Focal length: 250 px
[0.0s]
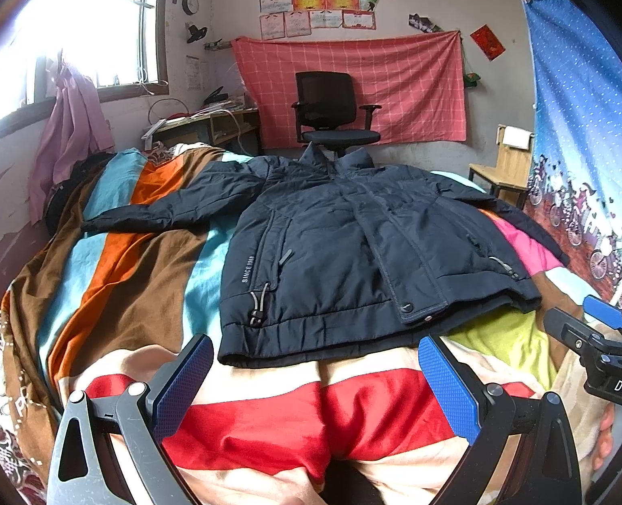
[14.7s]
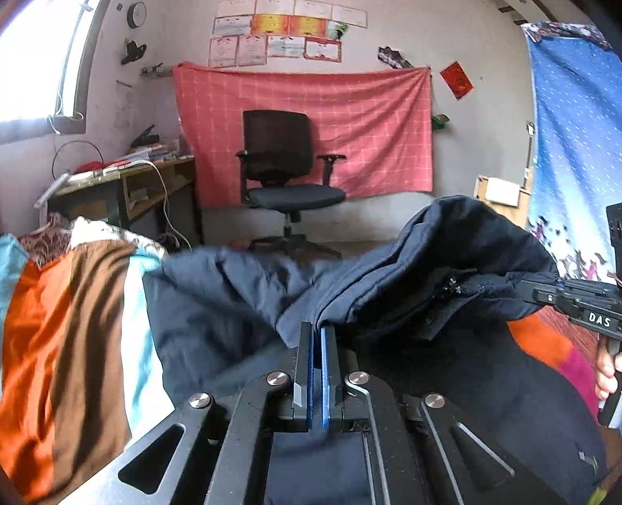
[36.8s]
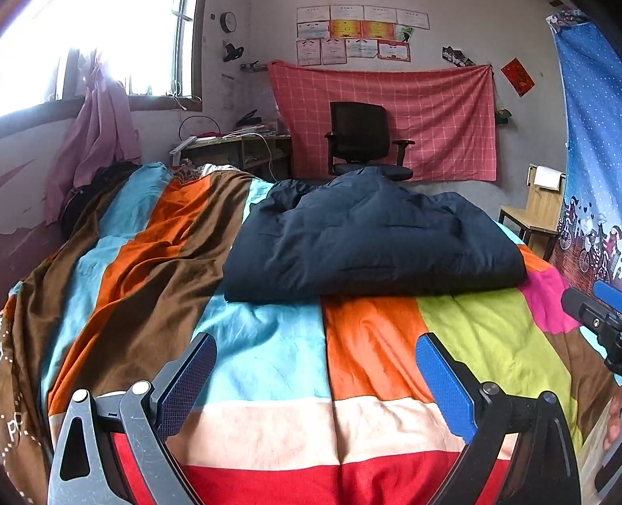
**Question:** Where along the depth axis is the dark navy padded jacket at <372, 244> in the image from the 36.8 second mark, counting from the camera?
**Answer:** 12.8 in

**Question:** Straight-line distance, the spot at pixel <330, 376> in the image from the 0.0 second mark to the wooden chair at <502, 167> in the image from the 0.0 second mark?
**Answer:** 66.5 in

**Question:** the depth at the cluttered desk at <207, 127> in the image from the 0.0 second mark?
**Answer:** 36.7 in

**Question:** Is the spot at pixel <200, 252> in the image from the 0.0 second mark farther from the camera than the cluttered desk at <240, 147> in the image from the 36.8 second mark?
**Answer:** no

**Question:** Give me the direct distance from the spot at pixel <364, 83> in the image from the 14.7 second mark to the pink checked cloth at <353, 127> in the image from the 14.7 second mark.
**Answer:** 14.9 in

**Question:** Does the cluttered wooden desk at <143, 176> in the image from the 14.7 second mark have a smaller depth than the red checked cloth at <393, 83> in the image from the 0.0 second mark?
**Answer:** yes

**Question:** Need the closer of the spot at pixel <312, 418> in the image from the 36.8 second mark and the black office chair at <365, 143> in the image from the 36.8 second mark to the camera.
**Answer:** the spot at pixel <312, 418> in the image from the 36.8 second mark

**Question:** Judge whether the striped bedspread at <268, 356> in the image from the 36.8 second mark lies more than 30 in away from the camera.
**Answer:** no

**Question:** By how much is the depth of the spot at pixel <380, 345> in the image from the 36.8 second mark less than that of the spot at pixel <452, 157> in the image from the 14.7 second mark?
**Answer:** 60.5 in

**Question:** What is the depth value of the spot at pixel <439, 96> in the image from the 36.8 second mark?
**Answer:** 60.1 in

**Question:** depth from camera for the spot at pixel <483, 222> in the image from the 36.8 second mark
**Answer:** 15.8 in

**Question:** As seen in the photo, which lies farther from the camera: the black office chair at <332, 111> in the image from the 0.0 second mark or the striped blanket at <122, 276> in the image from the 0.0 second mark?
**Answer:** the black office chair

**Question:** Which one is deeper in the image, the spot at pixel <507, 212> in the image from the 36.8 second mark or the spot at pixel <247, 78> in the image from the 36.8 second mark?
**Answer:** the spot at pixel <247, 78> in the image from the 36.8 second mark

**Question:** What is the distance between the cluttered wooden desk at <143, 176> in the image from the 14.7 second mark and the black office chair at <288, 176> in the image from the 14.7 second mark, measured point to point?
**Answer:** 38.1 in

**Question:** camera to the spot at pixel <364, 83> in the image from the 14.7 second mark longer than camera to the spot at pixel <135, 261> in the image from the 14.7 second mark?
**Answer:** yes

